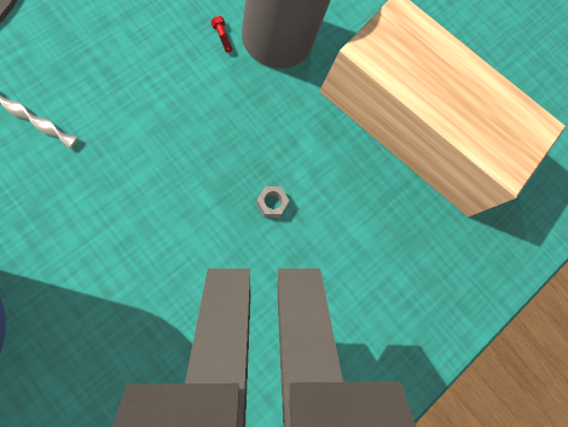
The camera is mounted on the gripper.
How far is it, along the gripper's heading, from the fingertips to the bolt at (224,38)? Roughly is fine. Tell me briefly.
12 cm forward.
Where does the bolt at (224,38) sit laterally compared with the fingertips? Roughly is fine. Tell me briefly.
Best guess: 2 cm left.
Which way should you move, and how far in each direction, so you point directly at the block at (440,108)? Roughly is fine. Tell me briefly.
Approximately 8 cm right and 4 cm up.
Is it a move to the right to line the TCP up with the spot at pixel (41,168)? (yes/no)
No
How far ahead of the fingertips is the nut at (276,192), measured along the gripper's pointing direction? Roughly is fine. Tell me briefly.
8 cm from the fingertips.
